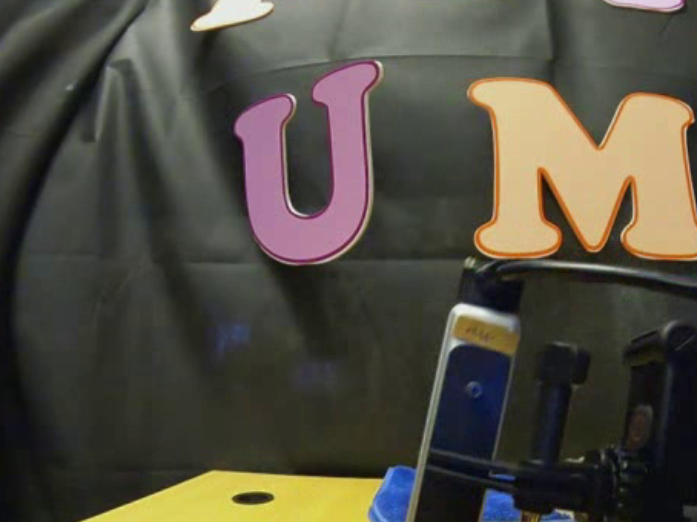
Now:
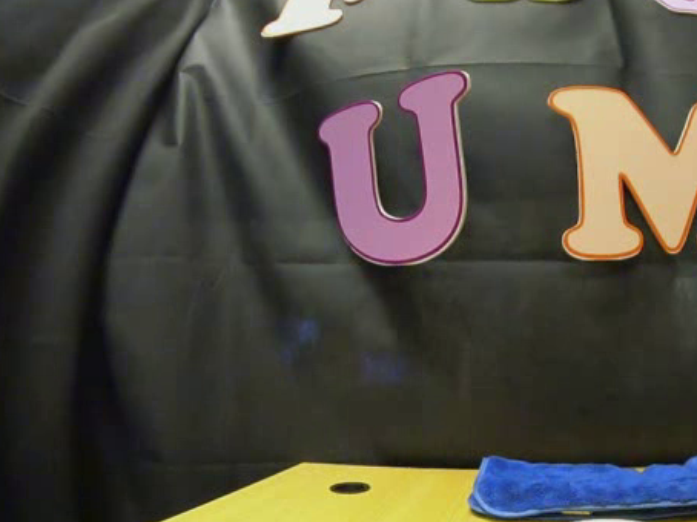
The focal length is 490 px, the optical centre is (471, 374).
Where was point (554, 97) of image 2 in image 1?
[475, 89]
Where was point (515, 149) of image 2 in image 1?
[432, 143]
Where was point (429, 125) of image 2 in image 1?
[339, 117]
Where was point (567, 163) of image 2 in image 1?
[484, 157]
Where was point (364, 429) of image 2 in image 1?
[269, 436]
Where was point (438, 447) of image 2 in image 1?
[343, 456]
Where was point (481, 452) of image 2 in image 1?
[387, 462]
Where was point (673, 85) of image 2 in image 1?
[603, 77]
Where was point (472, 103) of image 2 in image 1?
[388, 95]
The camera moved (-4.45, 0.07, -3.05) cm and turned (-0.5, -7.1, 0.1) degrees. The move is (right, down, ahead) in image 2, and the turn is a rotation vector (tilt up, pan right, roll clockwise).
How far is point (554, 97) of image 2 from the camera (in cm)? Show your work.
In image 1: (475, 89)
Lens distortion: too large to triangulate
Depth by eye ≈ 61.4 cm
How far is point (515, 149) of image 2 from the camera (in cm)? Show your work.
In image 1: (432, 143)
Lens distortion: too large to triangulate
Depth by eye ≈ 63.5 cm
